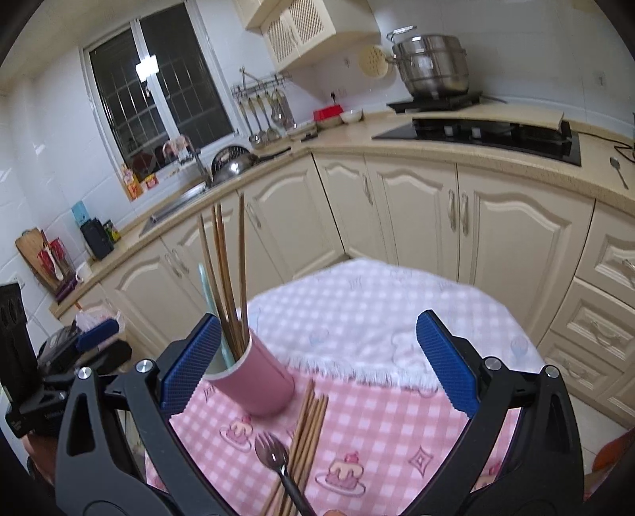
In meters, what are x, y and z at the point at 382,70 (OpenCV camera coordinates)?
(0.354, -0.986, 1.106)

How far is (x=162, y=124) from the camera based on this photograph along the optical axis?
1.273 m

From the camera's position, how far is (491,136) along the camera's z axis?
0.559 metres

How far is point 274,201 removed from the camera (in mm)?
1209

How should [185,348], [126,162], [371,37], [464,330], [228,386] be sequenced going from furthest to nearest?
[126,162]
[371,37]
[464,330]
[228,386]
[185,348]

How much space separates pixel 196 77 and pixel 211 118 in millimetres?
351

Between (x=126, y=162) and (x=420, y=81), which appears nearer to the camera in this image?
(x=420, y=81)

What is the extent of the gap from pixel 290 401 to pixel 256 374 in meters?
0.081

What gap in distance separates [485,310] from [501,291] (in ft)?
1.703

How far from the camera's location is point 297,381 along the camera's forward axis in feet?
0.939

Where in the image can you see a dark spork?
[274,456]

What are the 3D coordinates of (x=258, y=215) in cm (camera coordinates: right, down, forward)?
(-30.7, -14.5, 118.8)

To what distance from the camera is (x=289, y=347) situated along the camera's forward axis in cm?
33.4

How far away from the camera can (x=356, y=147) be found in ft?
2.955

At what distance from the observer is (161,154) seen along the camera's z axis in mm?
1346

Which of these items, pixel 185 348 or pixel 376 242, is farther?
pixel 376 242

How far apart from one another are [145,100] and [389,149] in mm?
1616

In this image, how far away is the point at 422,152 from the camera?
646 mm
